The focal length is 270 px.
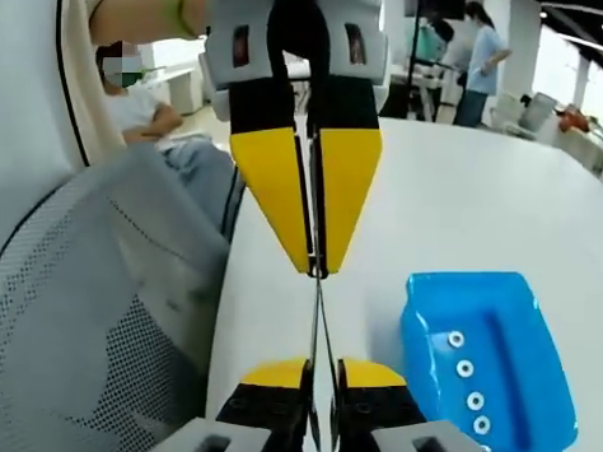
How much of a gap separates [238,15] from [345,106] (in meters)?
0.056

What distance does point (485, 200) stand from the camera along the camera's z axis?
0.364 meters

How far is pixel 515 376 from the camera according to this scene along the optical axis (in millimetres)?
145

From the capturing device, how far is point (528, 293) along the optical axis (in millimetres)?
161

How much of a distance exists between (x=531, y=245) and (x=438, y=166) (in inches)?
9.21

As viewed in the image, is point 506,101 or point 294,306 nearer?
point 294,306

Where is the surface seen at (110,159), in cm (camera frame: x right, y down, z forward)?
(-16.7, -5.7, 18.4)

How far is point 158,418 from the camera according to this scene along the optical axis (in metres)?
0.148

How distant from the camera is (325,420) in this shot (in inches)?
6.01

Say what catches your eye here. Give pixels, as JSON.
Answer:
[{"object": "tweezers", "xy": [318, 324]}]

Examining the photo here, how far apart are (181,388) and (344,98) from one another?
234 mm

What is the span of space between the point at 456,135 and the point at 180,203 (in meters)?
0.682

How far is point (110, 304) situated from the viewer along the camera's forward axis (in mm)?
159

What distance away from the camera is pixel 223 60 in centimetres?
8.0

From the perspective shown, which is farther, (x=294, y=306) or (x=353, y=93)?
(x=294, y=306)

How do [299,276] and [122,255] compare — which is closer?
[122,255]

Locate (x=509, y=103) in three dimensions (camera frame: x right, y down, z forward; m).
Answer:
(2.408, -1.461, 2.207)

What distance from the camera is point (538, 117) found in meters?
1.233
